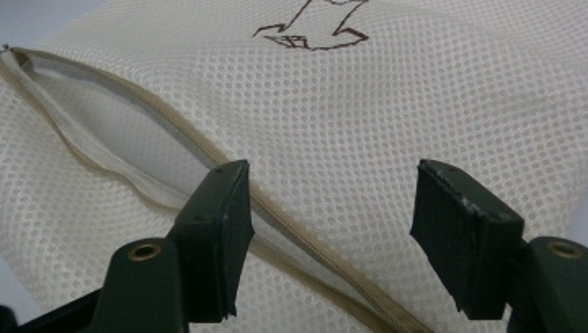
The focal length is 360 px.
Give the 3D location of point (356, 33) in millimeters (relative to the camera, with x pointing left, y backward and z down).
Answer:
(-31, -172, -64)

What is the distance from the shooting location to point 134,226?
0.158 m

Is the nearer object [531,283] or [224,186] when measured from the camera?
[531,283]

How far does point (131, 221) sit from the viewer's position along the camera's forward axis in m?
0.159

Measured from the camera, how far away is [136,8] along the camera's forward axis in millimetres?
229

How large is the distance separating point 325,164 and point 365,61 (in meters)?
0.055

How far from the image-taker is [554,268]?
60 mm

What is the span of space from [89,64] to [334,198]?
0.118 meters

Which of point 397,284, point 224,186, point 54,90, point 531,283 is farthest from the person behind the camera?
point 54,90

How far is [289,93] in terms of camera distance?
0.151 metres

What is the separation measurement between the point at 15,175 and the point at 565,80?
0.241 m

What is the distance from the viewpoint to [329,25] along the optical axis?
183 mm

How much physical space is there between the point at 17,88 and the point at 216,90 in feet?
0.352

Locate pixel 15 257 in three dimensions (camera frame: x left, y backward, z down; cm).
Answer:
(11.2, -14.6, 3.7)

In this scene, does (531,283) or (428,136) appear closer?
(531,283)

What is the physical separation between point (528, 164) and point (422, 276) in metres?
0.067

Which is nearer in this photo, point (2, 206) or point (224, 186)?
point (224, 186)

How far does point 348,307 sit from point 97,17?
0.225 metres

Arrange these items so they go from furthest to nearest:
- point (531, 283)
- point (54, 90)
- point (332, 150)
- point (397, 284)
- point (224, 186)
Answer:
point (54, 90), point (332, 150), point (397, 284), point (224, 186), point (531, 283)

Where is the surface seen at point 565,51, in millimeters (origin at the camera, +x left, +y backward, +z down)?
(-136, -171, -58)

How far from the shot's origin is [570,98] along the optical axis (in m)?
0.144

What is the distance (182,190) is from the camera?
0.533 feet

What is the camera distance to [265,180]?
0.129m
